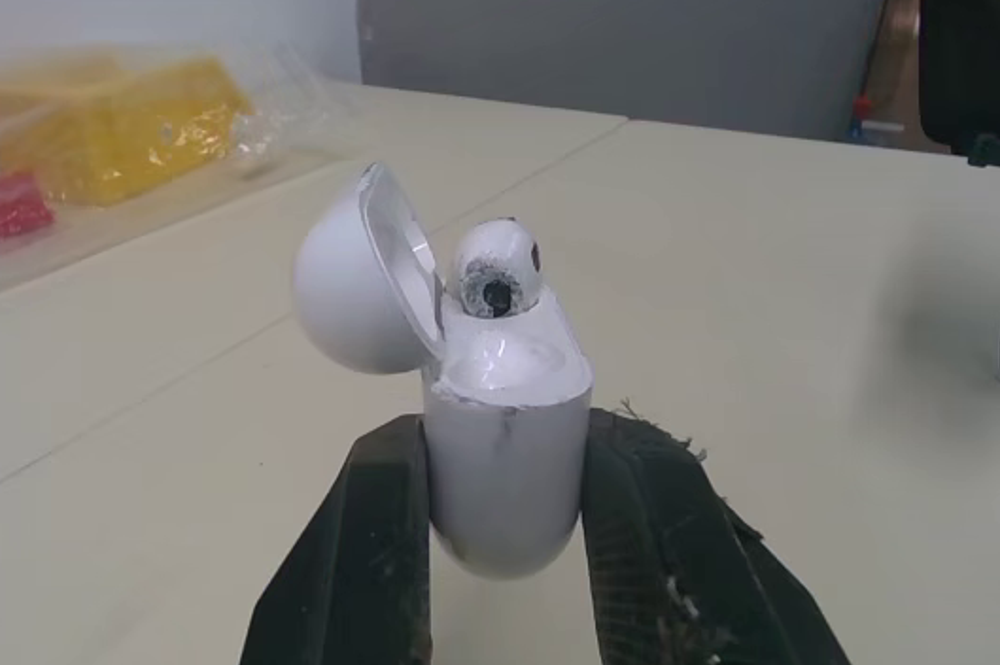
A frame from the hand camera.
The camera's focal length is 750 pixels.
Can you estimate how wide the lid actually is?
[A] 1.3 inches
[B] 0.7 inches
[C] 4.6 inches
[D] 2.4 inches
[B]

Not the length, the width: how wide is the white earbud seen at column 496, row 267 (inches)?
0.4 inches

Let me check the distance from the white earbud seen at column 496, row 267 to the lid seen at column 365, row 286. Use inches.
0.6 inches

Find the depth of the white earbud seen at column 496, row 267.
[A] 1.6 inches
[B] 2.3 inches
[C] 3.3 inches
[C]

